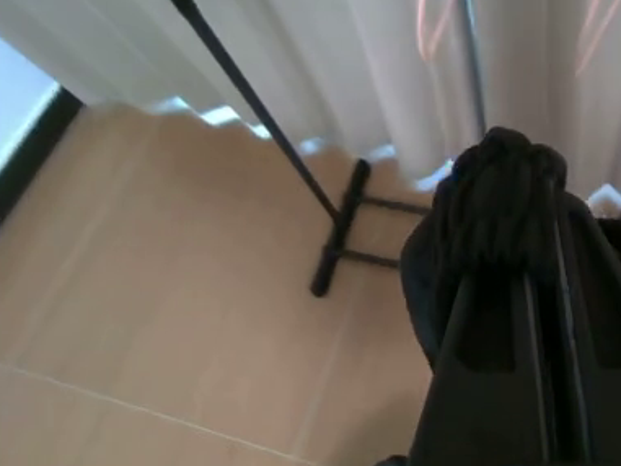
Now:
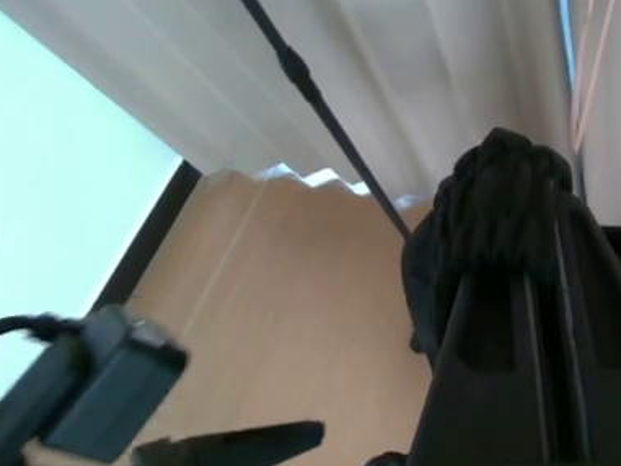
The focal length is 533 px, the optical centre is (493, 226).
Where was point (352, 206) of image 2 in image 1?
[253, 147]
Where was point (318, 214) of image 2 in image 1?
[217, 154]
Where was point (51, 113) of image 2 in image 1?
out of view
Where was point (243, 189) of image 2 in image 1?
[133, 123]
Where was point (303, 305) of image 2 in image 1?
[198, 247]
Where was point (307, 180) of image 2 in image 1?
[205, 117]
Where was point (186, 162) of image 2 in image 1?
[64, 89]
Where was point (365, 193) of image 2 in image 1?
[266, 135]
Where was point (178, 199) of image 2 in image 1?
[55, 129]
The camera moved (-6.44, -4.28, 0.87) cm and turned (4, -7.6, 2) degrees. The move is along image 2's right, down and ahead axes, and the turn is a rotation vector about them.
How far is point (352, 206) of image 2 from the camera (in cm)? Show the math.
Same point in image 1: (253, 147)
Lens distortion: small
Corrected for the turn = (253, 147) rotated by (-4, 7.6, -2) degrees = (333, 194)
Shift in x = 333 − 352 = -19 px
Pixels from centre = 333 − 493 = -160 px
Depth = (focal length × move right − pixels from centre × move ahead) ÷ shift = (533 × (-6.44) − (-160) × 0.87) ÷ (-19) = (-3432.52 − (-139.2)) ÷ (-19) = -3293.32 ÷ (-19) = 173.3 cm
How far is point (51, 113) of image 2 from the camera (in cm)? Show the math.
Same point in image 1: out of view, so can't triangulate
Estimated depth ≈ 142.3 cm
